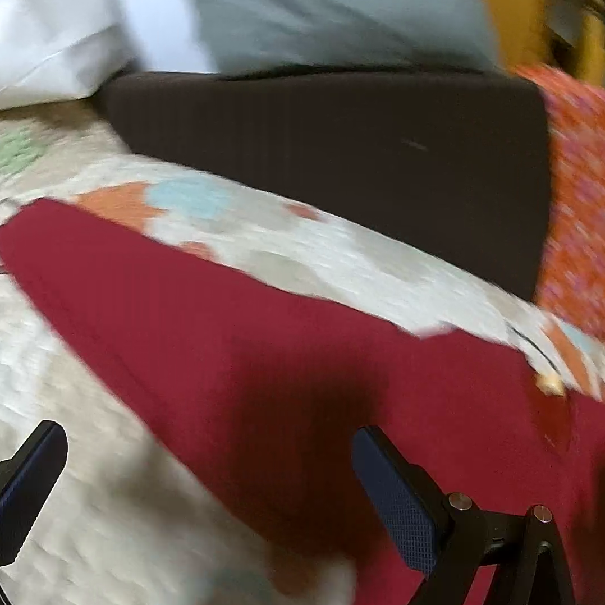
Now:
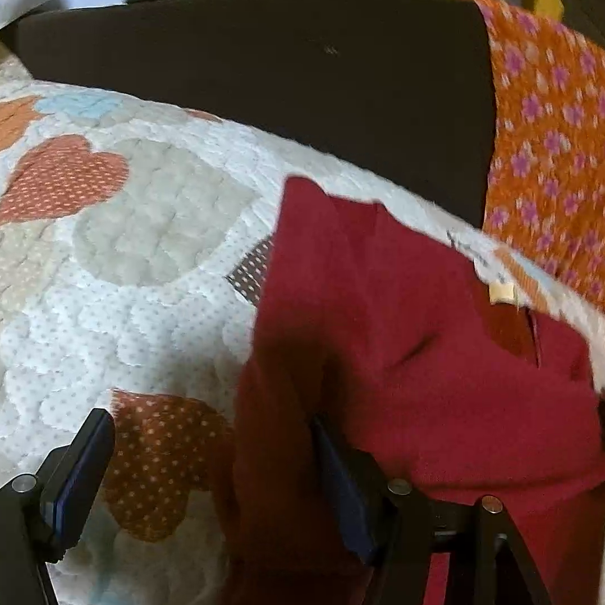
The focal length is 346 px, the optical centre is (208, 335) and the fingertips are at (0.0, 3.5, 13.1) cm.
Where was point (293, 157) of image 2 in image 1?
[386, 264]
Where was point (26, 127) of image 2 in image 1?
[145, 226]
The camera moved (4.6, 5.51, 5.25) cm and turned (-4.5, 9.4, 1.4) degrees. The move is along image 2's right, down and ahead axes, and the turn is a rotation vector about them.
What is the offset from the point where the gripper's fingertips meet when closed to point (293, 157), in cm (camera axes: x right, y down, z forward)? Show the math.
In image 1: (386, 264)
Lens distortion: too large to triangulate
Depth ≈ 26.2 cm
Right of the camera ≈ 7.2 cm
Down from the camera ≈ -15.2 cm
From the fingertips = (right, down, depth) − fingertips = (7.2, -15.2, 26.2) − (0.0, 3.5, 13.1) = (7.2, -18.7, 13.1) cm
Between the fingers? no
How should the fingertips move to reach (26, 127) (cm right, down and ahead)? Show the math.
In image 1: (145, 226)
Lens distortion: too large to triangulate
Depth ≈ 21.7 cm
Right of the camera ≈ -15.0 cm
Down from the camera ≈ -17.1 cm
From the fingertips = (right, down, depth) − fingertips = (-15.0, -17.1, 21.7) − (0.0, 3.5, 13.1) = (-15.0, -20.6, 8.6) cm
Between the fingers? no
